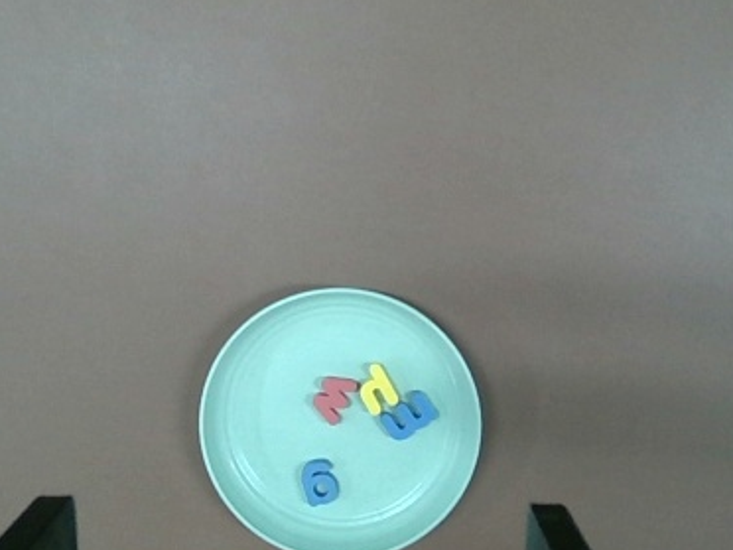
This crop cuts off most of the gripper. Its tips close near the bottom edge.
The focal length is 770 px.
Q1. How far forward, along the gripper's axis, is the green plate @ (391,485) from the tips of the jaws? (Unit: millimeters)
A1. About 390 millimeters, forward only.

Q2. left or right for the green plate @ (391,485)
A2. That's right.

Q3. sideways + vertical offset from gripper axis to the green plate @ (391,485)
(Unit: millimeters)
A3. The gripper should go 39 millimeters to the right and 145 millimeters down.

